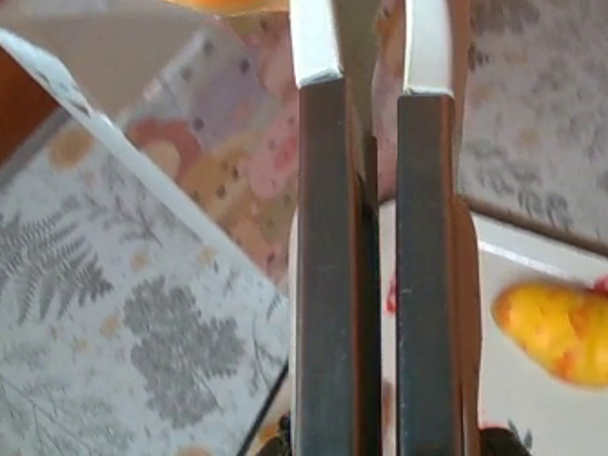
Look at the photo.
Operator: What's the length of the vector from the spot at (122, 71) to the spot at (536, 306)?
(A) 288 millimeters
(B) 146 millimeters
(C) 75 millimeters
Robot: A
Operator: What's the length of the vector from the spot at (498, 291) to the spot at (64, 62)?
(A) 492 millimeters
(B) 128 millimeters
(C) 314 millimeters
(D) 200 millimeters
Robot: C
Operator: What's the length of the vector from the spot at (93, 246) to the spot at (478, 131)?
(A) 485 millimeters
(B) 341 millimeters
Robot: B
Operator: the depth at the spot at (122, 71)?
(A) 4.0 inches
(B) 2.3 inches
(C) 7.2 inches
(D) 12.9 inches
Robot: D
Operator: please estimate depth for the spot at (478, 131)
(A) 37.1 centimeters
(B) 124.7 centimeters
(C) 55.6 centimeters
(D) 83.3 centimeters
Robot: C
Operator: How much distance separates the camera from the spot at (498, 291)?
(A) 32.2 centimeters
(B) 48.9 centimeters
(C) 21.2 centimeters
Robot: B
